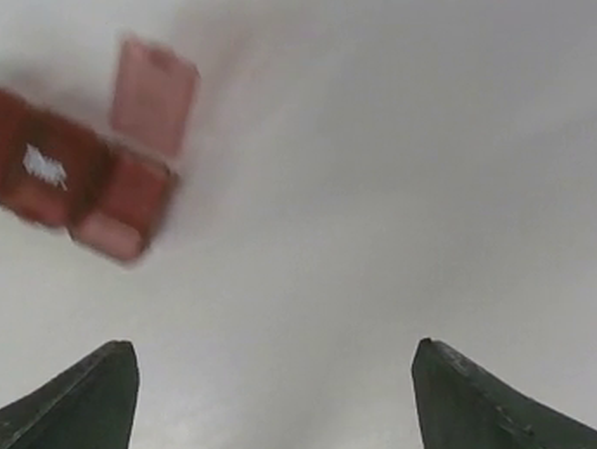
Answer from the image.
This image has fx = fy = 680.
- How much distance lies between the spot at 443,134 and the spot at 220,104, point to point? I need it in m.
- 0.084 m
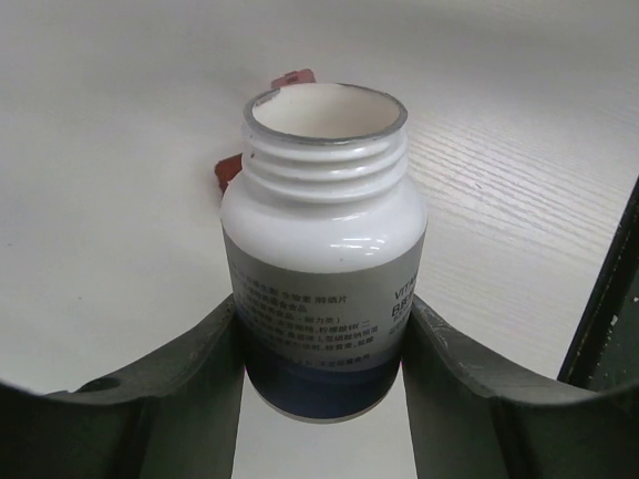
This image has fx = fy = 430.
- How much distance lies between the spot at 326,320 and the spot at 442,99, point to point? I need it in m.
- 0.262 m
